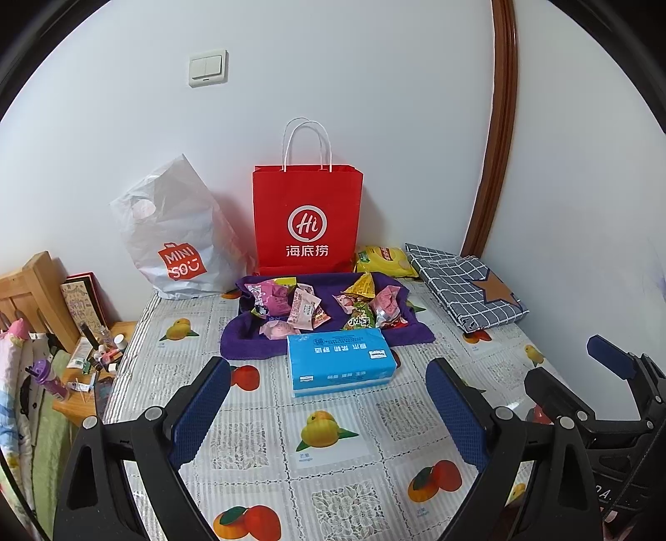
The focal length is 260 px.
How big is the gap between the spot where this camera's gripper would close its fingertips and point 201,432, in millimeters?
75

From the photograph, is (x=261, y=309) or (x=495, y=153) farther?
(x=495, y=153)

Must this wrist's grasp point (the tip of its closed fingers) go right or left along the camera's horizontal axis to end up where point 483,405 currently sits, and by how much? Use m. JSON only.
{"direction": "right", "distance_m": 0.054}

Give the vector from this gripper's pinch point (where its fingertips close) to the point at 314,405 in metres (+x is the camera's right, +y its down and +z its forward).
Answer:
(-0.020, 0.137, 0.223)

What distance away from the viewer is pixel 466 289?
619 millimetres

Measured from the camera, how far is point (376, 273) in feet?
2.03

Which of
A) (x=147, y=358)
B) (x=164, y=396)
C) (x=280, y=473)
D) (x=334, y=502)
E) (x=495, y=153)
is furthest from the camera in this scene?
(x=495, y=153)

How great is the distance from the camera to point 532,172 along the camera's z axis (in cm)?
48.3

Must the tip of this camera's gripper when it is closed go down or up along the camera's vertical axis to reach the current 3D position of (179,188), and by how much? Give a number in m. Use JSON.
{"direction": "up", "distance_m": 0.216}

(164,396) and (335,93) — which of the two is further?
(335,93)

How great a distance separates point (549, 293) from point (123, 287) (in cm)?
123.5

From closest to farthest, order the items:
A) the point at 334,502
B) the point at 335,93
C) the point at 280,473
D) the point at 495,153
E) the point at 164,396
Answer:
1. the point at 334,502
2. the point at 280,473
3. the point at 164,396
4. the point at 335,93
5. the point at 495,153

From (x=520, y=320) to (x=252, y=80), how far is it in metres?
0.93

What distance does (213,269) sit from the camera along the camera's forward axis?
0.51 m

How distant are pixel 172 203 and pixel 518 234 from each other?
0.86 meters

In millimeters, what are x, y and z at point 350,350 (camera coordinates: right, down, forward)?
(32, 91, 372)

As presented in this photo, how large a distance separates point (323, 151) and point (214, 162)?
25.8 cm

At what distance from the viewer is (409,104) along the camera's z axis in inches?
19.69

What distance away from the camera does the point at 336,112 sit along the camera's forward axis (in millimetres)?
491

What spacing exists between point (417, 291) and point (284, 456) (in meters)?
0.49

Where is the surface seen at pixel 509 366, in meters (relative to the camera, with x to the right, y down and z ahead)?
(0.370, 0.158, 0.411)

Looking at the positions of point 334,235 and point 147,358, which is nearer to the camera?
point 147,358

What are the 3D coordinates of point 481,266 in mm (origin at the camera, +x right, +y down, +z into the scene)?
(474, -70, 693)

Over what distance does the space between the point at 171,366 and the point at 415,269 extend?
1.981 ft

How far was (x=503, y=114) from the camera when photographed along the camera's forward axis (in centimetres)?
49.4

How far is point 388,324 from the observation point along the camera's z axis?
0.45 metres

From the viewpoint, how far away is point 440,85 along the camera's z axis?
0.47 m
